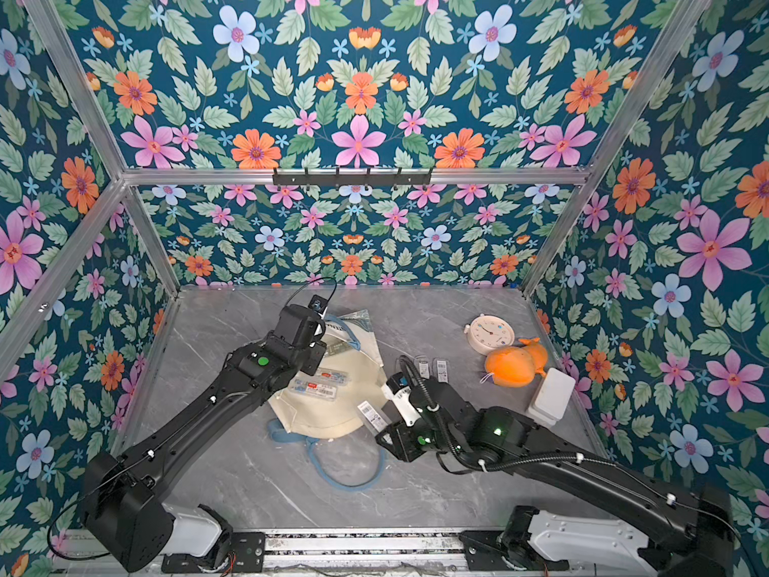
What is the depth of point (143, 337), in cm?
111.0
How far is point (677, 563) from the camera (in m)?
0.418
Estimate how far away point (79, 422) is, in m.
0.840
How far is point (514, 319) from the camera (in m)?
1.150
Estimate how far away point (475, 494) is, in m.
0.833
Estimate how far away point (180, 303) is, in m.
1.228
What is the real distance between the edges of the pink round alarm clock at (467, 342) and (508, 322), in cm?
14.8
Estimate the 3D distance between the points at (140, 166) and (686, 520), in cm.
119.7
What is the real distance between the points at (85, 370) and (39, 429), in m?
0.163
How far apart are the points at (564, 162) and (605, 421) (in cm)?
66.2
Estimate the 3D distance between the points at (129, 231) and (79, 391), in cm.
45.0
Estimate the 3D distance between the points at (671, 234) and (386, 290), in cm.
71.0
